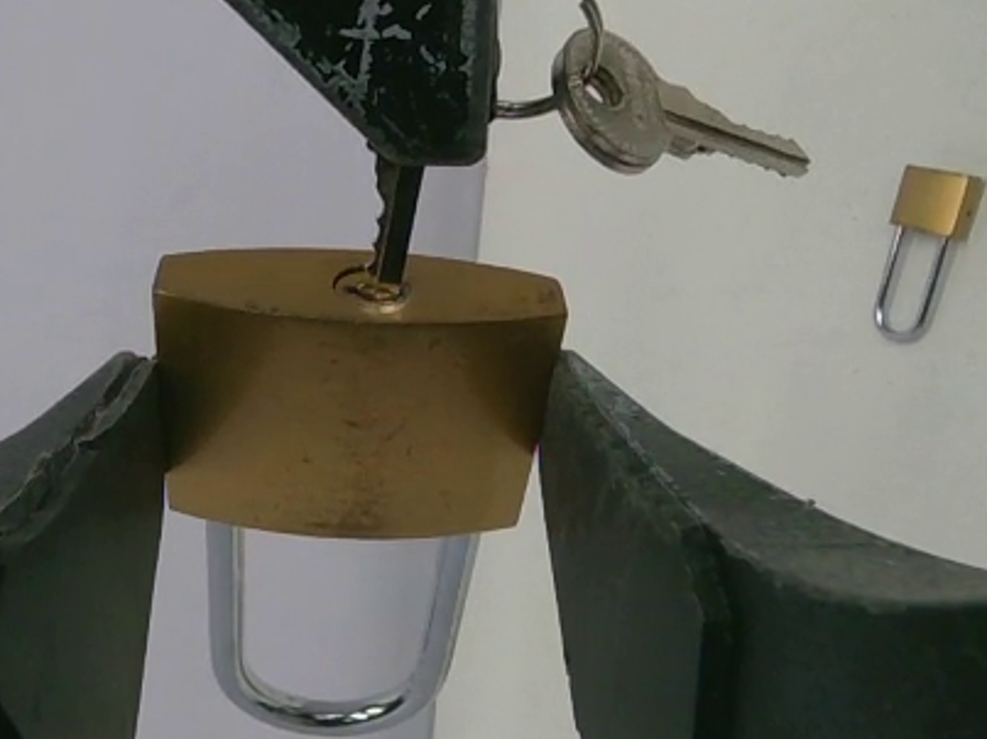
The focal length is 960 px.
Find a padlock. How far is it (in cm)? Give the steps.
Position in the image: (334, 409)
Opposite edges: (358, 255), (358, 537)
Apparent size = 537 − 255 = 282 px
True size ≈ 4.1 cm
Depth = focal length × true size / apparent size = 960 × 4.1 / 282 = 14.0 cm
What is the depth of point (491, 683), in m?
0.63
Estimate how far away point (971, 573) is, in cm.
6.9
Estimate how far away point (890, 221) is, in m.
0.41
